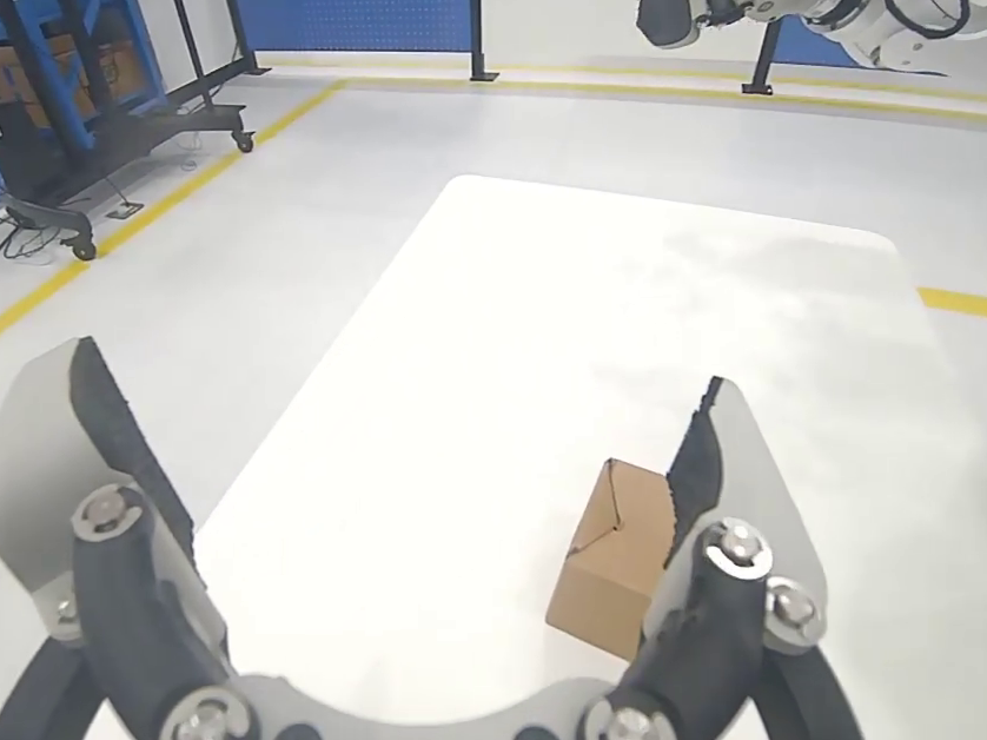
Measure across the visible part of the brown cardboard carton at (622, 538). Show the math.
Real span ≈ 11.3 cm
Endpoints: (587, 641), (647, 469)
Apparent span = sqrt((647 - 587)^2 + (641 - 469)^2) = 182 px
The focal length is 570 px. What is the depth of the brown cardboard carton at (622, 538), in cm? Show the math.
Depth = focal length * real span / apparent span = 570 * 11.3 / 182 = 35.4 cm
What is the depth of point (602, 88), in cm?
293.8
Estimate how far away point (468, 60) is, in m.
3.18
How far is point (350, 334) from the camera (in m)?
0.60
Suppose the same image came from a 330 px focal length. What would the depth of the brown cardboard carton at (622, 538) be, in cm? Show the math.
Depth = focal length * real span / apparent span = 330 * 11.3 / 182 = 20.5 cm
